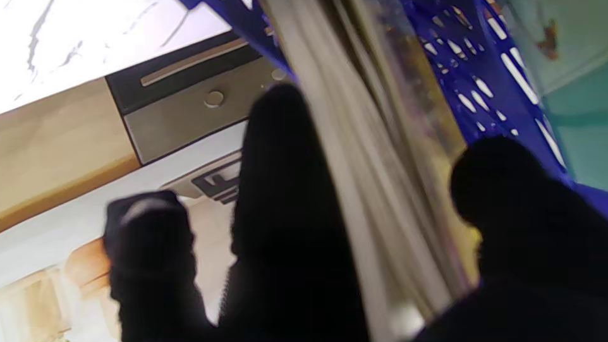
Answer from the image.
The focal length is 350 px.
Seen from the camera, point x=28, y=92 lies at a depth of 228 mm.
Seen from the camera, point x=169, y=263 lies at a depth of 98 mm.
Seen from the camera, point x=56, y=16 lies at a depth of 191 mm.
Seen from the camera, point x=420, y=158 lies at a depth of 100 mm.
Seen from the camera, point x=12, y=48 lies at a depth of 193 mm.
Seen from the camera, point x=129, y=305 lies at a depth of 90 mm.
